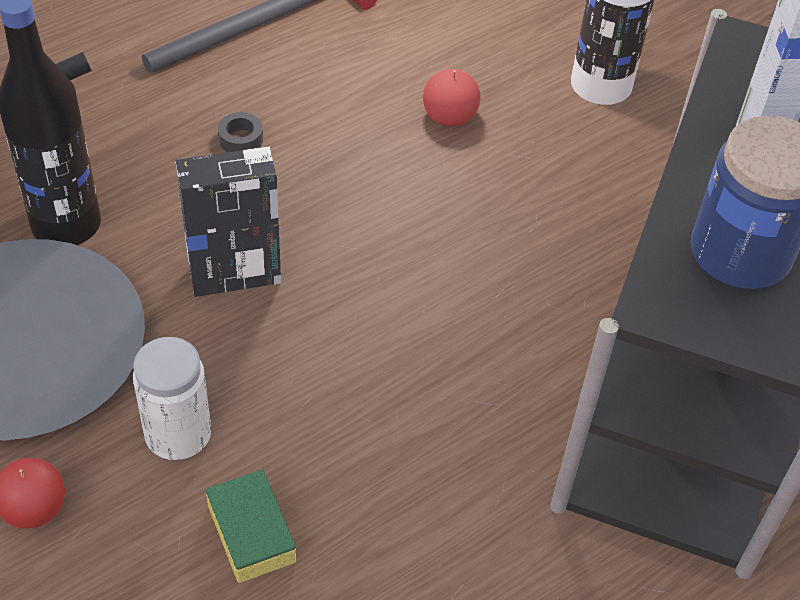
- camera range to the box at (x=230, y=220): 1.31 meters
- camera range to the bottle at (x=45, y=135): 1.29 meters
- camera range to the sponge at (x=251, y=526): 1.19 meters
- camera range to the point at (x=296, y=551): 1.21 meters
